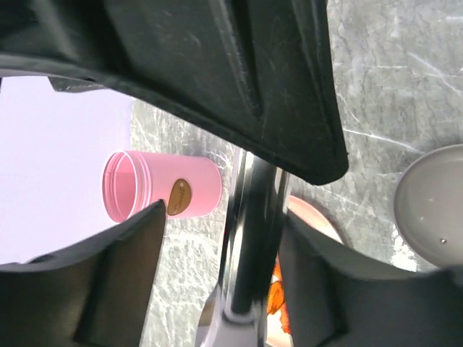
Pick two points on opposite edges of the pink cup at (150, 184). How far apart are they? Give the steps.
Physical size ≈ 18.3 cm
Endpoints: (103, 187), (221, 180)
Size in pixels = sqrt((221 - 103)^2 + (187 - 180)^2) = 118 px
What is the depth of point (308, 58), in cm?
7.9
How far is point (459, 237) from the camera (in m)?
0.252
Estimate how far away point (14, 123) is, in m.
0.526
